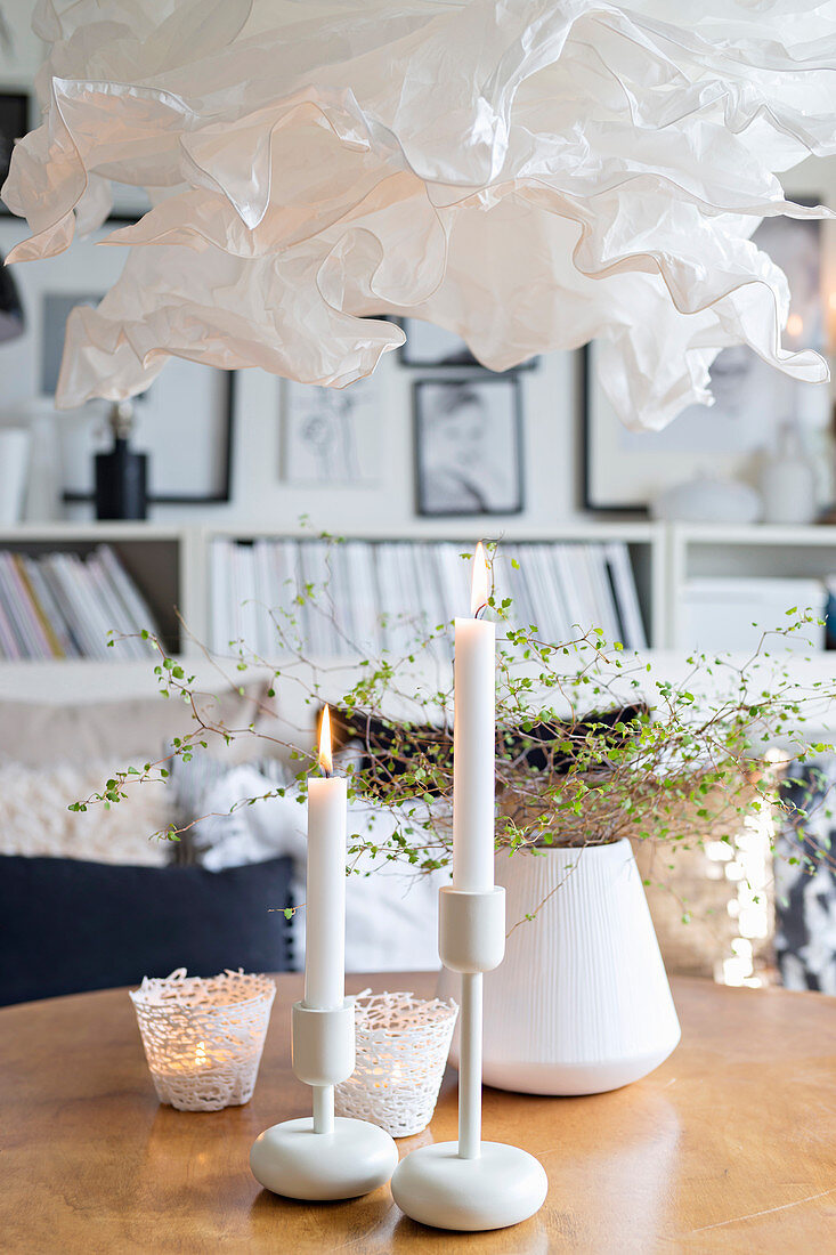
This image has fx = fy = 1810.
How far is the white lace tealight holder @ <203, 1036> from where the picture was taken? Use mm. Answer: Roughly 1119 millimeters from the viewpoint.
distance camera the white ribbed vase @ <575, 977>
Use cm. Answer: 111.6 centimeters or so.
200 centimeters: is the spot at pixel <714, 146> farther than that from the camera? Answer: no
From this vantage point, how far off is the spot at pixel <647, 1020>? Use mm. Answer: That's 1134 millimeters.
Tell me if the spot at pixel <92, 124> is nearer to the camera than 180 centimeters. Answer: yes
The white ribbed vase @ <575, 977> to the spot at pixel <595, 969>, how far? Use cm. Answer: Around 1.4 centimeters.
